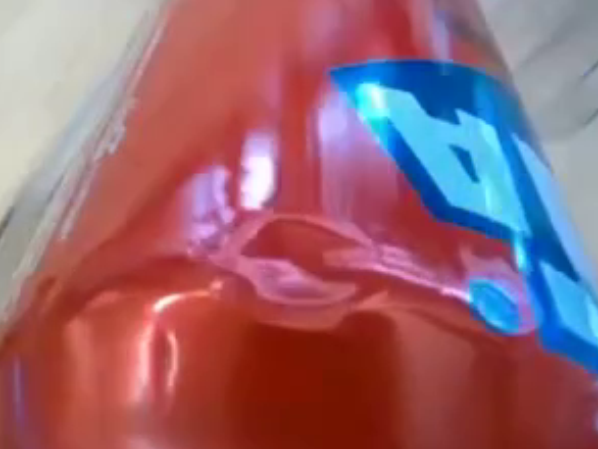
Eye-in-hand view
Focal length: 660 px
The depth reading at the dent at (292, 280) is 5.8 centimeters.
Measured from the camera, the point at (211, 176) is 6.8 centimeters away.
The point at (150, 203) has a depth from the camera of 6.7 centimeters.
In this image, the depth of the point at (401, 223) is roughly 6.5 centimeters.
